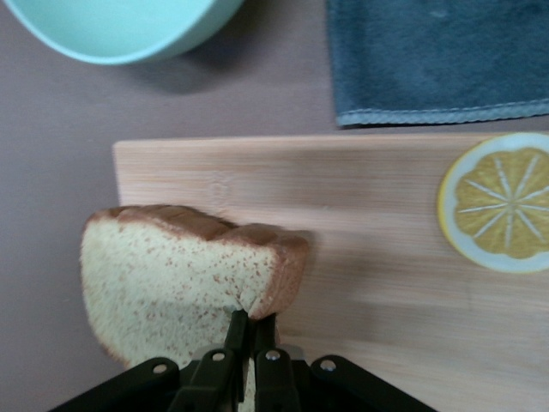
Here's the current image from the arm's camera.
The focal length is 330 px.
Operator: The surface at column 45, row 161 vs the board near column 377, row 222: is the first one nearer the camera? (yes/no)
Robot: no
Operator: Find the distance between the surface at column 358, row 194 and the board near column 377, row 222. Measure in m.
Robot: distance from the surface at column 358, row 194 to the board near column 377, row 222 is roughly 0.016 m
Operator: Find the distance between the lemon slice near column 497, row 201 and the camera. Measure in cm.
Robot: The estimated depth of the lemon slice near column 497, row 201 from the camera is 13.6 cm.
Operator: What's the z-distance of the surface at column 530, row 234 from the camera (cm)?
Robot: Seen from the camera, the surface at column 530, row 234 lies at a depth of 13.5 cm.
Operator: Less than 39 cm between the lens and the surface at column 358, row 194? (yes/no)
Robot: yes
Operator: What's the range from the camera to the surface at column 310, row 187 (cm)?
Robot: The surface at column 310, row 187 is at a depth of 16.3 cm.
